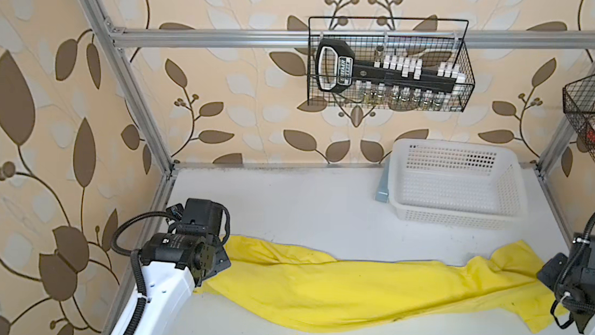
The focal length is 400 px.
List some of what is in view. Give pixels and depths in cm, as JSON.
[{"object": "white plastic perforated basket", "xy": [473, 187], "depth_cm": 118.0}, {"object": "black tool with white sockets", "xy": [337, 70], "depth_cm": 87.2}]
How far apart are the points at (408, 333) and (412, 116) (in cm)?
60.2
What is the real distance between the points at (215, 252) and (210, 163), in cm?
60.2
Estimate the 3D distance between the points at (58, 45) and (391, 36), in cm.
70.0
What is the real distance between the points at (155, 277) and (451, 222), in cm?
77.3
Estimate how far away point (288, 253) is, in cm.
100.3
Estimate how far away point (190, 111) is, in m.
1.12
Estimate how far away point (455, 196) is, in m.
1.16
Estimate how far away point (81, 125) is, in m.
0.86
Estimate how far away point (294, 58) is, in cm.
98.6
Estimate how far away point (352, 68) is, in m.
0.86
